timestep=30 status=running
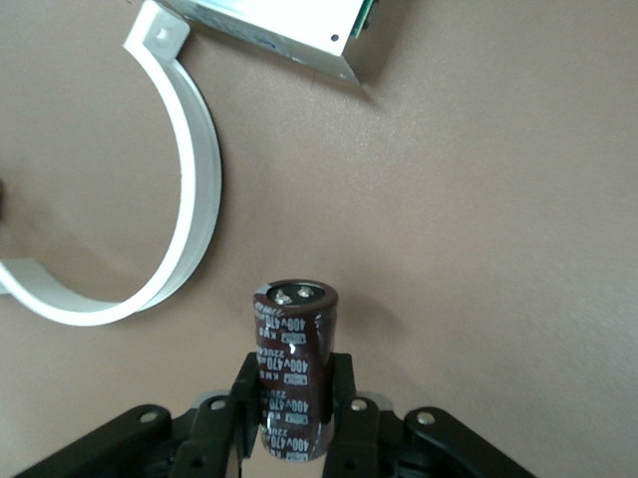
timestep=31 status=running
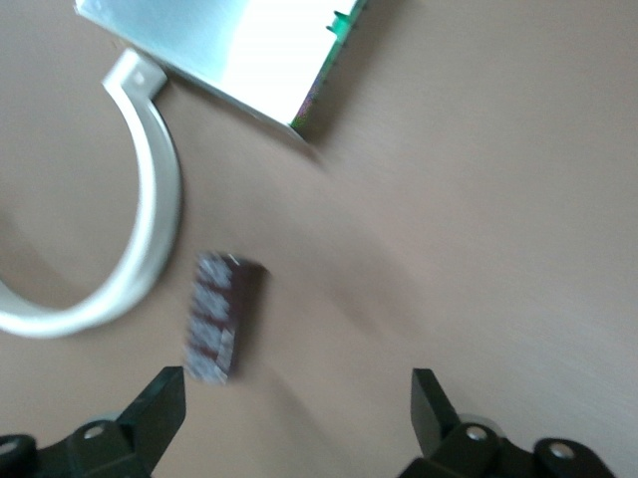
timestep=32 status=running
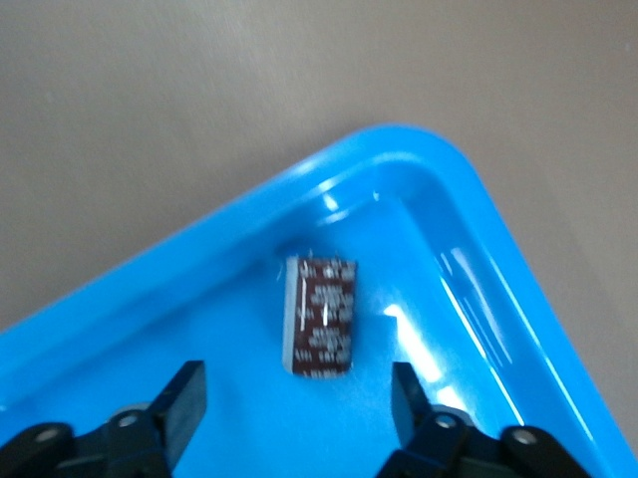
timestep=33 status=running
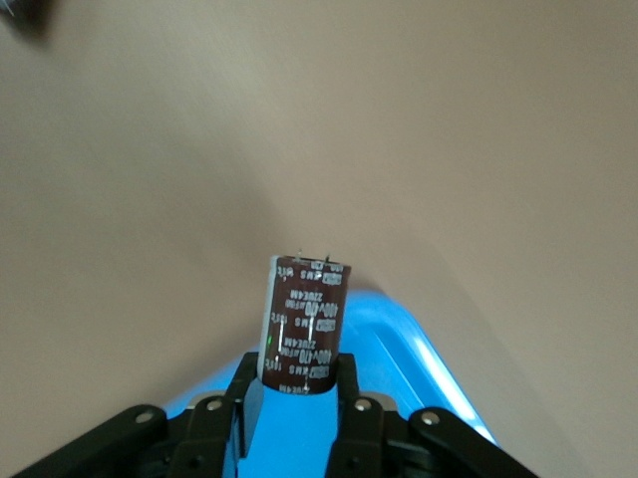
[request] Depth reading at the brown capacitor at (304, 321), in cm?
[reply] Around 13 cm.
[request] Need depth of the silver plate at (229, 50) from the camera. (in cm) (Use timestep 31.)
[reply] Estimated at 18 cm.
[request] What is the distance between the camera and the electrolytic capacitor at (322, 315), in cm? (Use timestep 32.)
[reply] That's 15 cm.
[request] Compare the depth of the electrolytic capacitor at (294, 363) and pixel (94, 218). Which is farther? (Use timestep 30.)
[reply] I think pixel (94, 218).
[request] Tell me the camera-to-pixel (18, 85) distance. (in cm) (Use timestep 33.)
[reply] 27 cm from the camera.
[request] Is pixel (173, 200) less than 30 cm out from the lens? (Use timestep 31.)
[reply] Yes
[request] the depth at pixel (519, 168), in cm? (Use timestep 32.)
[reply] Approximately 18 cm.
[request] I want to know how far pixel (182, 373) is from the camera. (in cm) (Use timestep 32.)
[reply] It's 14 cm away.
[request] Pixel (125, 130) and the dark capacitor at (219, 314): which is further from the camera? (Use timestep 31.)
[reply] Pixel (125, 130) is further away.
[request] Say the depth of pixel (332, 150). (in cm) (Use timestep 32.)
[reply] It's roughly 14 cm from the lens.
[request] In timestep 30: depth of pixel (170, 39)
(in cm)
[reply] Approximately 19 cm.
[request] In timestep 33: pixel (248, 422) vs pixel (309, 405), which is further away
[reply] Looks like pixel (309, 405).
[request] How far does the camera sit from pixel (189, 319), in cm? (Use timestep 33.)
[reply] Approximately 26 cm.
